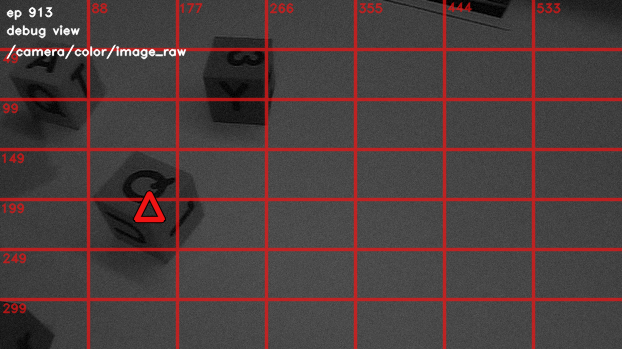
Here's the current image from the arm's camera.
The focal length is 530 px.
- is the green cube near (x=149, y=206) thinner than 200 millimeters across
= yes
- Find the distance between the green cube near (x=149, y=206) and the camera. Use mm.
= 364
